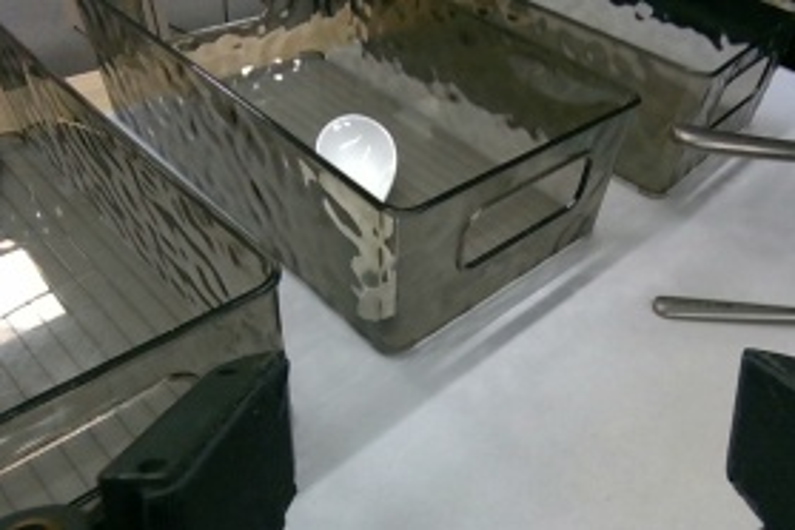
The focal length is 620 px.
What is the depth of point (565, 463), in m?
0.24
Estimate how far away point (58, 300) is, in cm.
26.0
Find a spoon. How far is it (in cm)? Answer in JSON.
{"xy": [351, 146], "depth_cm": 33.0}
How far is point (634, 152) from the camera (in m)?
0.36
